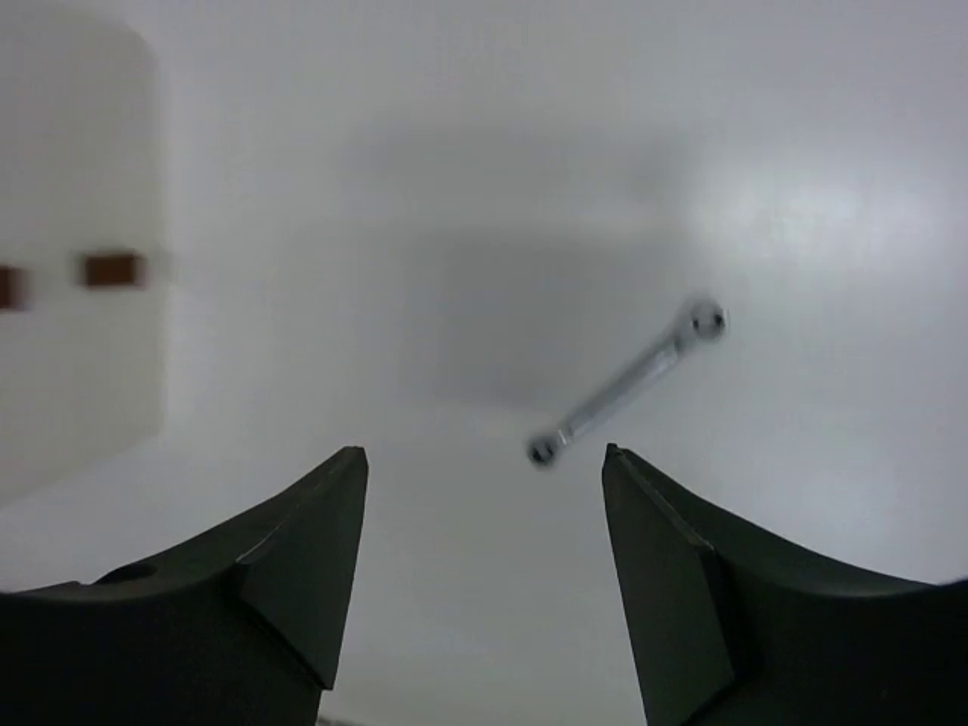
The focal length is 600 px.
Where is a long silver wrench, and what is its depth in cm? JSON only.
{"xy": [701, 324], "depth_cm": 31.6}
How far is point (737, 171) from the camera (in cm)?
29.3
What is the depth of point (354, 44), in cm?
32.0
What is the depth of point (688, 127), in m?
0.293
